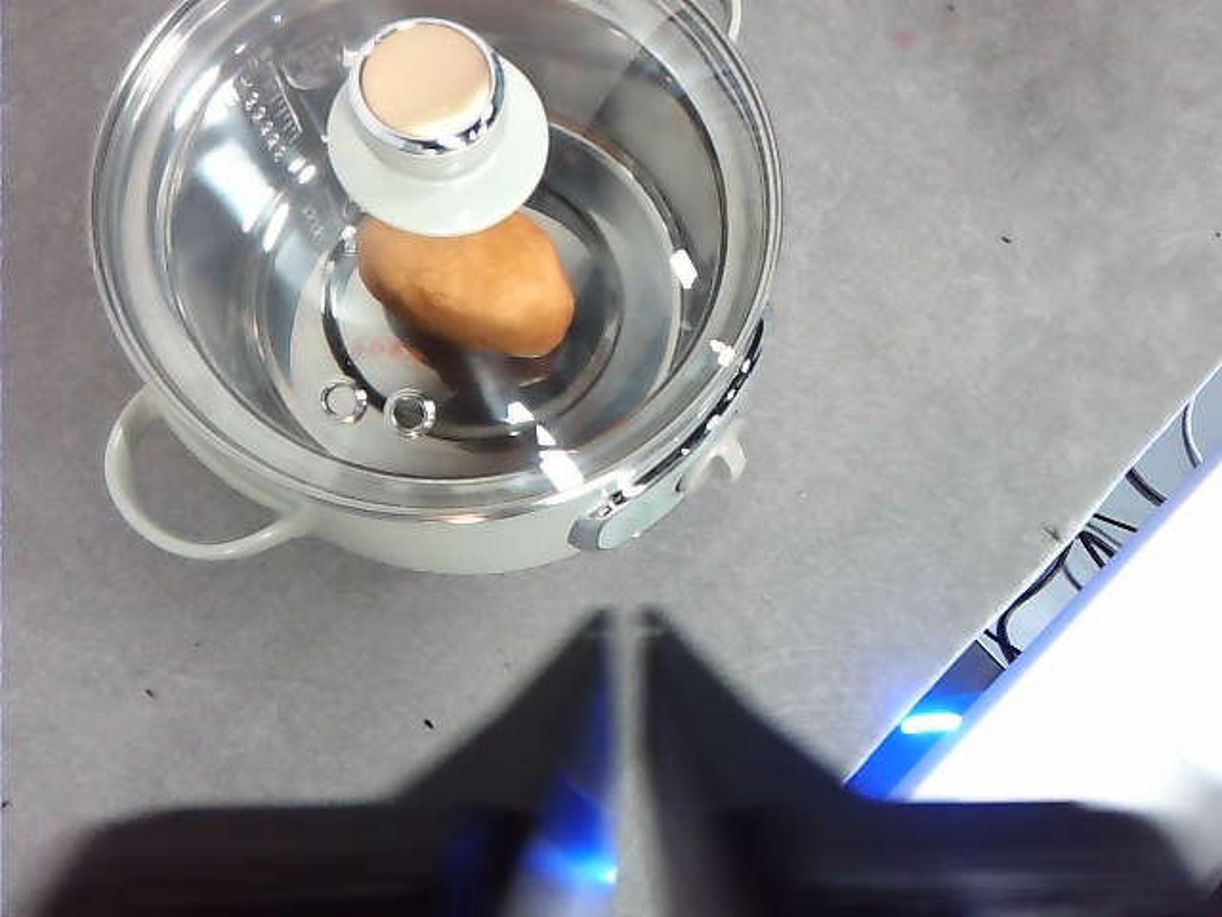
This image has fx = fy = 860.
### How wide does the knob at (434, 104) measure?
6.4cm.

### Depth reading at the pot at (631, 505)?
32.2cm.

### I'd like to know which is nearer the camera: the knob at (434, 104) or the orange-brown potato at (468, 285).
The knob.

